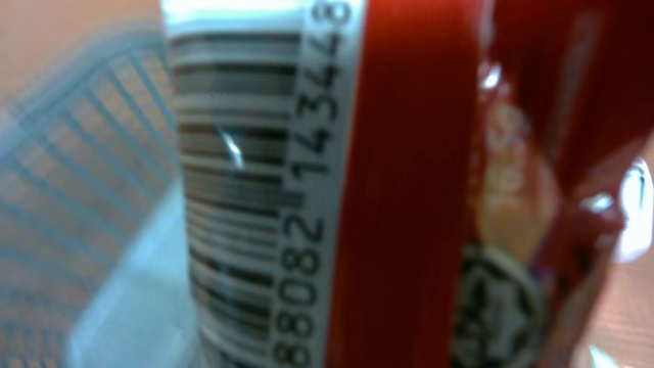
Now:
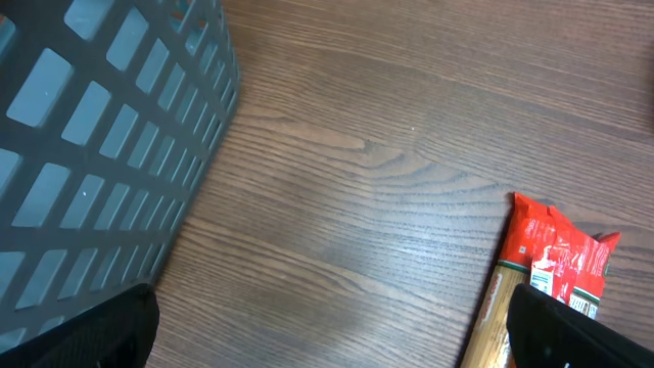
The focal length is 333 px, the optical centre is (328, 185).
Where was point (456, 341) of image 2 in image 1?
out of view
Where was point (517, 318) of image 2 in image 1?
on the gripper
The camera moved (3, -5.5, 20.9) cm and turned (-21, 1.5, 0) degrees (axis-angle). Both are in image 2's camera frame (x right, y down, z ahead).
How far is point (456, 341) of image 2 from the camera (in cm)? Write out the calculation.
Same point in image 1: out of view, so can't triangulate
Depth ~ 29.2 cm
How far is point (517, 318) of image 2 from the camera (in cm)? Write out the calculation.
Same point in image 1: it moves with the camera, so can't triangulate
Depth ~ 8.5 cm
